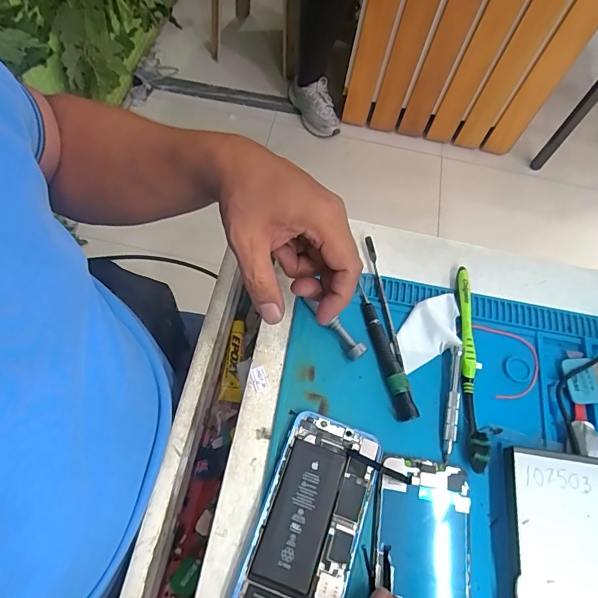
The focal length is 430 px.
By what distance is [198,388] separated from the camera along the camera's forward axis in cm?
38.3

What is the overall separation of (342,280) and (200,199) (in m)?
0.151

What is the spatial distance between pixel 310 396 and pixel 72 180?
289mm

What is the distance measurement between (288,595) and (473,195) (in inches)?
63.46

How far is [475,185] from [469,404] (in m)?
1.441

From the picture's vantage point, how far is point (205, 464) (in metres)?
0.426

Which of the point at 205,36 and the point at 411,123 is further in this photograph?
the point at 205,36

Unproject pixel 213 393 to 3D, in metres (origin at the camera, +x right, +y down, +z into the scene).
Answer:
(-0.090, 0.099, 0.452)

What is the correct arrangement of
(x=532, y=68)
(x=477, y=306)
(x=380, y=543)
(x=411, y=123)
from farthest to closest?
(x=411, y=123) → (x=532, y=68) → (x=477, y=306) → (x=380, y=543)

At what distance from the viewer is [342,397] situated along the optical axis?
1.201 ft

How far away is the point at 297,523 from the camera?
0.316 metres

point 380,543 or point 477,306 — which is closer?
point 380,543

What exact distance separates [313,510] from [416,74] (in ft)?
4.768

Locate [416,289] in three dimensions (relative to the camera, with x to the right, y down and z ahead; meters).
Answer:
(0.114, -0.009, 0.419)

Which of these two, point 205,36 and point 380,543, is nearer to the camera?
point 380,543

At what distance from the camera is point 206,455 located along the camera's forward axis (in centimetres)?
42.9

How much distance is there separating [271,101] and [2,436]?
164.4 cm

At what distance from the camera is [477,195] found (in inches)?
64.08

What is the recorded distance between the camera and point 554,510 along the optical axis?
0.332 meters

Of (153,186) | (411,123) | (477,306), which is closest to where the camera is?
(153,186)

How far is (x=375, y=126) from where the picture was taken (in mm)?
1637

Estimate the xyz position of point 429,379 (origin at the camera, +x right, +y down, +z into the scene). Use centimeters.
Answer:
(11.5, 7.1, 38.0)

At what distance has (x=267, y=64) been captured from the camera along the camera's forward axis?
1.835 metres
